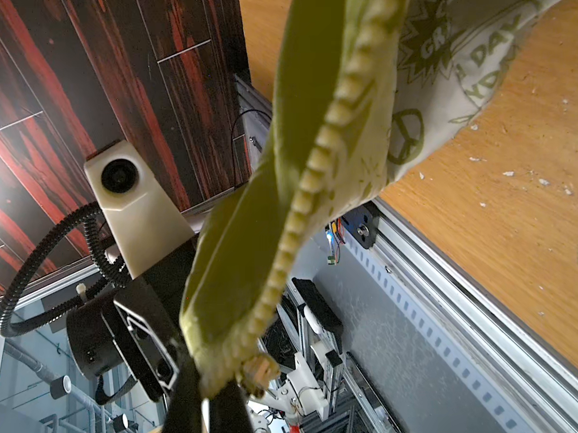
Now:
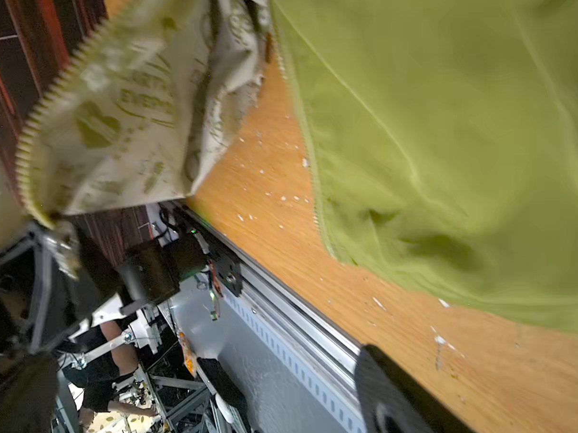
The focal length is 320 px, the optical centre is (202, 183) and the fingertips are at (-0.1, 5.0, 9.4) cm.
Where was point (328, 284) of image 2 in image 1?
[554, 298]
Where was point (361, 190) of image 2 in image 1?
out of view
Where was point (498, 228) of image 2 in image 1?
out of view
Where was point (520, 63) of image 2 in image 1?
out of view
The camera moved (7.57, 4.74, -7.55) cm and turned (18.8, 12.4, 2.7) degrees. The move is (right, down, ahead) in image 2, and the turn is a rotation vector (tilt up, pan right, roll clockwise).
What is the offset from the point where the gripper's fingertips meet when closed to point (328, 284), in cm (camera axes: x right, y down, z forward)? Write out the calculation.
Match in image 1: (554, 298)
Lens distortion: small
With the camera's turn undone = (554, 298) rotated by (-18.8, -12.4, -2.7) degrees = (476, 382)
Parallax in x = 476 - 328 = 148 px
Pixels from centre = 476 - 202 = 274 px
Depth = (focal length * move right - pixels from centre * move ahead) / parallax = (320 * 7.57 - 274 * (-7.55)) / 148 = (2422.4 - (-2068.7)) / 148 = 4491.1 / 148 = 30.3 cm
Right of the camera ≈ 11.9 cm
Down from the camera ≈ 9.0 cm
Offset = (right, down, depth) - fingertips = (11.9, 9.0, 30.3) - (-0.1, 5.0, 9.4) = (12.0, 4.0, 20.9) cm
Between the fingers? no
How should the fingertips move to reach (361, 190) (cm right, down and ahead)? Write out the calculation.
Match in image 1: out of view, so can't triangulate
Depth by eye ≈ 23.3 cm
Right of the camera = (x - centre x) * depth / focal length = (361 - 202) * 23.3 / 320 = 11.6 cm
Down from the camera = (y - centre y) * depth / focal length = (190 - 183) * 23.3 / 320 = 0.5 cm
Offset = (right, down, depth) - fingertips = (11.6, 0.5, 23.3) - (-0.1, 5.0, 9.4) = (11.7, -4.5, 13.9) cm
Between the fingers? no
